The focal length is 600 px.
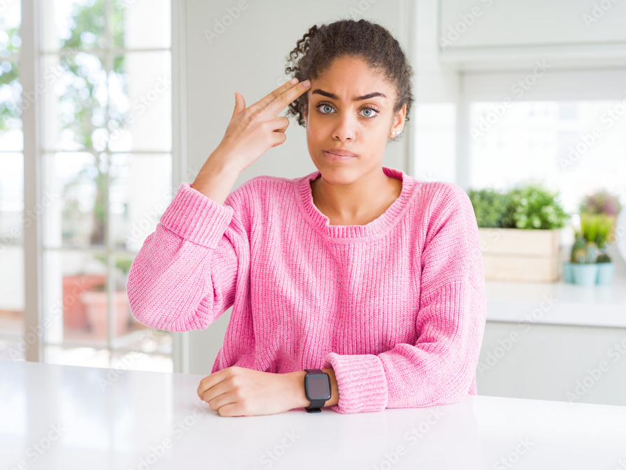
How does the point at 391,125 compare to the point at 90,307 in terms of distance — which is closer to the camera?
the point at 391,125

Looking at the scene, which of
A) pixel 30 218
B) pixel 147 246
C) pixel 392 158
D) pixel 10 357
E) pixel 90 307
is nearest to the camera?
pixel 147 246

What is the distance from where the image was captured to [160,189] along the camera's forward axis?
3.43m

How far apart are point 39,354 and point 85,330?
4.89 feet

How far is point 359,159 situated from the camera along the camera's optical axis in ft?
3.59

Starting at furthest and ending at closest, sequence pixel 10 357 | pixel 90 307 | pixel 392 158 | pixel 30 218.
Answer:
pixel 90 307 → pixel 10 357 → pixel 30 218 → pixel 392 158

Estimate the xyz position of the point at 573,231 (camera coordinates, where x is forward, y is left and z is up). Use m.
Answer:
(2.30, -1.00, 0.01)

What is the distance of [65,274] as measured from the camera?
3737 mm

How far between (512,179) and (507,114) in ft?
0.85

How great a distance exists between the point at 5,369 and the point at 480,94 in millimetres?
1953

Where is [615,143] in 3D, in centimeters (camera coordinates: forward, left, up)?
(230, -116, 35)

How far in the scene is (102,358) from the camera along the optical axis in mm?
2396

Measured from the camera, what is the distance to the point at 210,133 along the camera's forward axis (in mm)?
2002

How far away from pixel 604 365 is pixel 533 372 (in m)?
0.20

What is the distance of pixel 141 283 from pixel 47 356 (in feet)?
5.10

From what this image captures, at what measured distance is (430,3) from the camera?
6.22 ft

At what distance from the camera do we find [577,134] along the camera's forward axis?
234 cm

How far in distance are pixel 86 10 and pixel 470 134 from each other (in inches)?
100

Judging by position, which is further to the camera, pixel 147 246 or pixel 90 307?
pixel 90 307

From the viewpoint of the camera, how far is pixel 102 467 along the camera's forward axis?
0.68 meters

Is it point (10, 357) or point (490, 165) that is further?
point (10, 357)

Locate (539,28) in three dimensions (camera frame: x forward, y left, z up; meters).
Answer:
(1.90, -0.71, 0.65)

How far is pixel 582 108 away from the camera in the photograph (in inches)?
91.3
